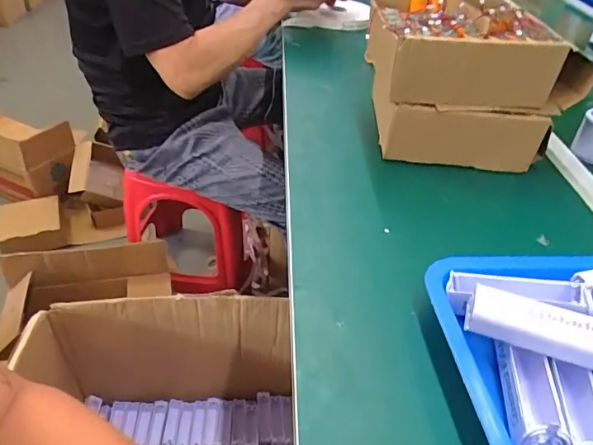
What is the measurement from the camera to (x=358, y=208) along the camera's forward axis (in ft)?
1.830

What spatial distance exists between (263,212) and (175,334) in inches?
12.57

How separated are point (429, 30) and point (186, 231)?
1299 millimetres

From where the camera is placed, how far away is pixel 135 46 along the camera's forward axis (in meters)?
0.833

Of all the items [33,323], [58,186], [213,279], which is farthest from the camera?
[58,186]

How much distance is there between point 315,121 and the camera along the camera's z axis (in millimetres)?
671

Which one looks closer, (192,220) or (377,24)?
(377,24)

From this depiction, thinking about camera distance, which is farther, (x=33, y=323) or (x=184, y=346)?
(x=184, y=346)

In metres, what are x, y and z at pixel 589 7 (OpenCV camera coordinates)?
(0.945, -0.692, 1.562)

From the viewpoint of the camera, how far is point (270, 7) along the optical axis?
39.65 inches

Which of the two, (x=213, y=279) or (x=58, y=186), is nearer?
(x=213, y=279)

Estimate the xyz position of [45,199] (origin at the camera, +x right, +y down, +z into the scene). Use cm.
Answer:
(-87.8, -8.0, 160.7)

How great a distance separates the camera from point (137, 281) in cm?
116.9

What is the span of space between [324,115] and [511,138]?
0.859 feet

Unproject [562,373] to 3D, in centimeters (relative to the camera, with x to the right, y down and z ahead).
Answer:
(19.0, 10.8, 33.4)

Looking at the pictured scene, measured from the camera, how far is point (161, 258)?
1.165 metres

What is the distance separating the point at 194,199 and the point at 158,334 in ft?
1.154

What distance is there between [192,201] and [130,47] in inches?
14.59

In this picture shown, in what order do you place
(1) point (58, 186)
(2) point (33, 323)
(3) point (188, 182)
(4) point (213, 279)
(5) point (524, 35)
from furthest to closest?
(1) point (58, 186)
(4) point (213, 279)
(3) point (188, 182)
(2) point (33, 323)
(5) point (524, 35)

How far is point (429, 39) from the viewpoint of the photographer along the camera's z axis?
0.531 meters

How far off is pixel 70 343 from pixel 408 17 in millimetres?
766

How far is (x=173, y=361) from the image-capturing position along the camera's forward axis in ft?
2.962

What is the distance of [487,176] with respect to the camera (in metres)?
0.600
